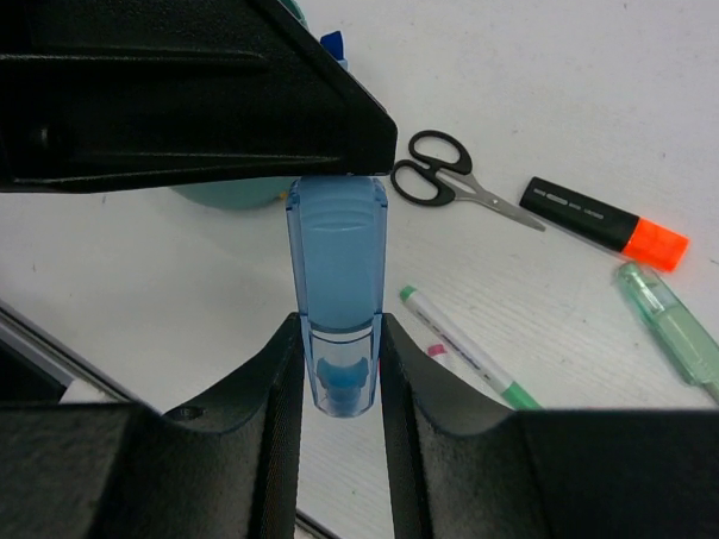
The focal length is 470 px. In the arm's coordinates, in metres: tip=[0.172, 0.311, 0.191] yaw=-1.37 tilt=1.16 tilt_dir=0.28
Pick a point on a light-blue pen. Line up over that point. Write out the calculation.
Light-blue pen: at (335, 254)
Going straight down, the gripper lands at: (343, 317)
Gap right in the picture ≈ 0.003 m
Gap up in the picture ≈ 0.011 m
Picture right, in the arm's axes = (cos(yaw), sin(yaw)) = (cos(-1.37), sin(-1.37)) = (0.199, -0.980)
Picture up, in the arm's axes = (-sin(yaw), cos(yaw)) = (0.980, 0.199)
Move = gap right × picture right + gap up × picture up = 0.003 × (0.199, -0.980) + 0.011 × (0.980, 0.199) = (0.011, -0.001) m
Target = tip + move = (0.172, 0.311) + (0.011, -0.001) = (0.183, 0.310) m
Distance to move = √(0.011² + (-0.001)²) = 0.011 m
Lined up before moving (within 0.02 m)? 0.011 < 0.02, so yes
